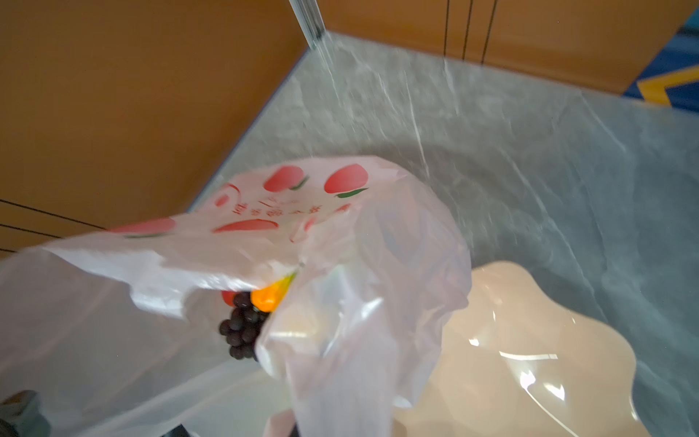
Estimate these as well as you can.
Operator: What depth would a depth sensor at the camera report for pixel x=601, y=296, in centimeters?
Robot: 28.0 centimetres.
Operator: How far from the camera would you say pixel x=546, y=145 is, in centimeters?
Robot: 35.3 centimetres.
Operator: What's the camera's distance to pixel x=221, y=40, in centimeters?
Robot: 49.4 centimetres.
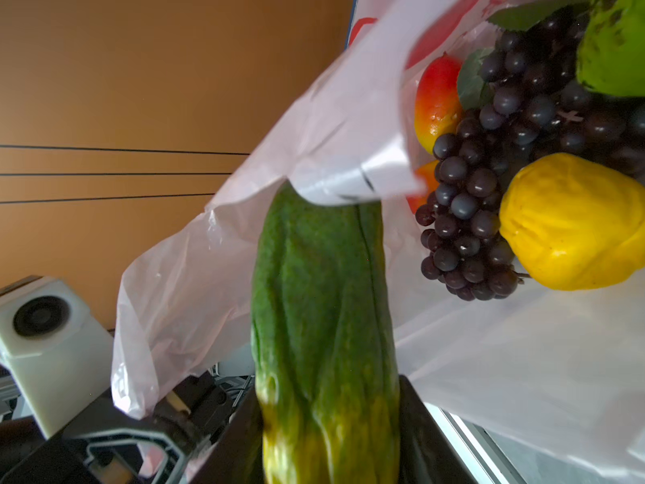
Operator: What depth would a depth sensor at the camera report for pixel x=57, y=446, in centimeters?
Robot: 14.3 centimetres.
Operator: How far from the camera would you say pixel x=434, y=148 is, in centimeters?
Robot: 22.0 centimetres.
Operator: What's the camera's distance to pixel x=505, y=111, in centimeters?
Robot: 17.5 centimetres.
